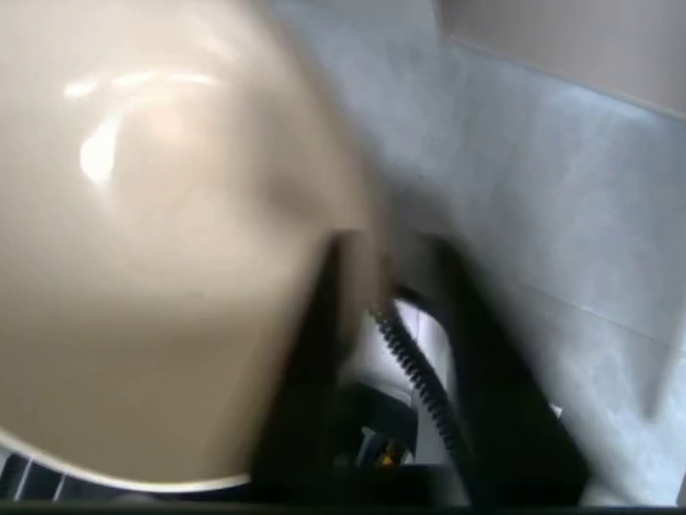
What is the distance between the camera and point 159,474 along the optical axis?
0.402 ft

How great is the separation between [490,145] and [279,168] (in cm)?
55.4

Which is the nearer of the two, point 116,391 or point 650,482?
point 116,391

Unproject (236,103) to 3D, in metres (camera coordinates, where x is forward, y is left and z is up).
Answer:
(0.136, 0.030, 0.044)

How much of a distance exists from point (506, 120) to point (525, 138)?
34 millimetres

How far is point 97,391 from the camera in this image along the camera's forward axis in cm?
14.0

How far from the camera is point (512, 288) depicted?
0.64 m

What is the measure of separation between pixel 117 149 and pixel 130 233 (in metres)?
0.03

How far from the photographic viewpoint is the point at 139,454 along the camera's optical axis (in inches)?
5.03

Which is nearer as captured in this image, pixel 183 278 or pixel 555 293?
pixel 183 278

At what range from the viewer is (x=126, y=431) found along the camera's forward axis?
0.436 feet

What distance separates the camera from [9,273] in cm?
14.1

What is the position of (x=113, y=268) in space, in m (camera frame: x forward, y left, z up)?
(0.152, 0.073, -0.003)

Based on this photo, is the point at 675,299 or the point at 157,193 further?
the point at 675,299

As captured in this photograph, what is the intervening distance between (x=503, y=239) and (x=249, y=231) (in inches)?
21.79

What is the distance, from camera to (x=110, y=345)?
0.15 meters

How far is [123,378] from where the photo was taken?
0.469 feet

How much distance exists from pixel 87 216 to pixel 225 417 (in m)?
0.08

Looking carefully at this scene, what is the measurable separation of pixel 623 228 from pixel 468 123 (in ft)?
0.80

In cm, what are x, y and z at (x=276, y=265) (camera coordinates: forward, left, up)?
(14.2, 2.0, -0.2)

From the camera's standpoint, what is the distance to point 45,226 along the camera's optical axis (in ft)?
0.48
